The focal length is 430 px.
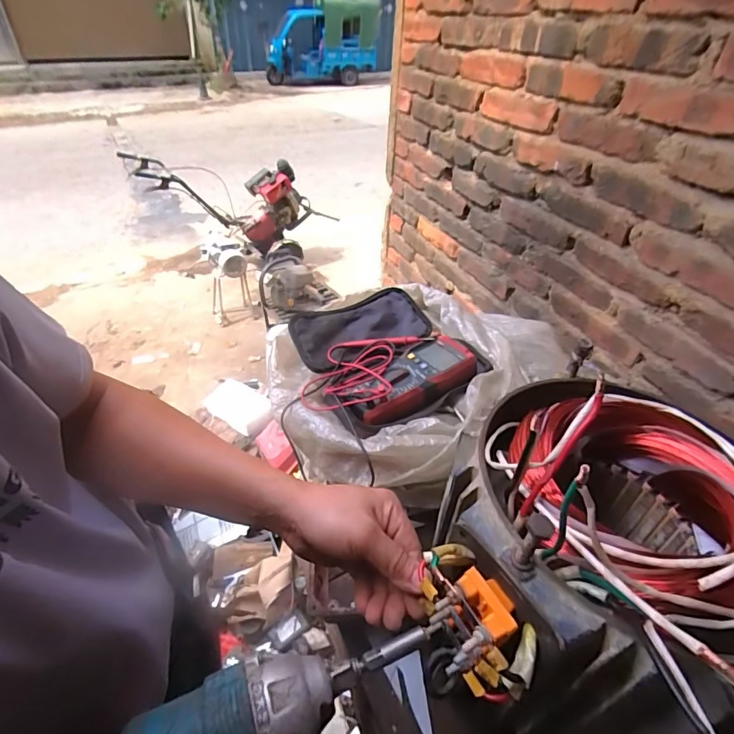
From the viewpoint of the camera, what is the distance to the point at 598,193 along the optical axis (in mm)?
803

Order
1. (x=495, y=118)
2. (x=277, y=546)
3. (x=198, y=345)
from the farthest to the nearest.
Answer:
(x=198, y=345) → (x=277, y=546) → (x=495, y=118)

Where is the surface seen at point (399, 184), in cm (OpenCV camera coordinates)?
(11.4, -65.3, 147.9)

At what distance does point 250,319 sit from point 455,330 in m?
2.35

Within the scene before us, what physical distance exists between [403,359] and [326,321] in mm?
147

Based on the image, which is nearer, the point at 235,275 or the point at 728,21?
the point at 728,21

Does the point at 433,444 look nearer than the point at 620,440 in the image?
No

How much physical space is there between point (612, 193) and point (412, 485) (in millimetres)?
646

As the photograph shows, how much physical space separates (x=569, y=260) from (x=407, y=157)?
2.410ft

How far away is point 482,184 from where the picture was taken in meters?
1.09

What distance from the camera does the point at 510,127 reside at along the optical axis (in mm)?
927

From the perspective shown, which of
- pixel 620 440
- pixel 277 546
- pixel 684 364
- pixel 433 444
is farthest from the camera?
pixel 277 546

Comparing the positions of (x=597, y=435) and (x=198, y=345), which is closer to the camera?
(x=597, y=435)

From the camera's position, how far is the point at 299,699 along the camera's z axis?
0.27 meters

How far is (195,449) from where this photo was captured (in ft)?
1.23

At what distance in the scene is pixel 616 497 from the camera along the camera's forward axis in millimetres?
418

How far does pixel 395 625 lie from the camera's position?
0.33m

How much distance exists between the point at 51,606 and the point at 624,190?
36.50 inches

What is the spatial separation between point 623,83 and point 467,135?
0.45 metres

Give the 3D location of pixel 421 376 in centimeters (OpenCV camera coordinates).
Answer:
(7.4, 1.0, 59.3)

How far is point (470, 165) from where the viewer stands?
3.638ft

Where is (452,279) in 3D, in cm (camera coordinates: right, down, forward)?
(26.2, -27.6, 132.6)

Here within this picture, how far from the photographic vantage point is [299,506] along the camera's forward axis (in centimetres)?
34.5
